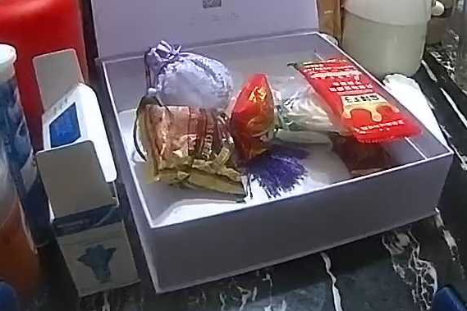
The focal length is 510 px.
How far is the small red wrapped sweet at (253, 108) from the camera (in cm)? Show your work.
Physical size ≈ 6.9 cm
Endpoints: (253, 75), (253, 159)
Apparent size = 159 - 75 = 84 px
Depth = focal length · physical size / apparent size = 510 · 6.9 / 84 = 41.9 cm
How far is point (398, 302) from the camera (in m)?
0.302
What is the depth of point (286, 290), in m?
0.315
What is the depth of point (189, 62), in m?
0.417
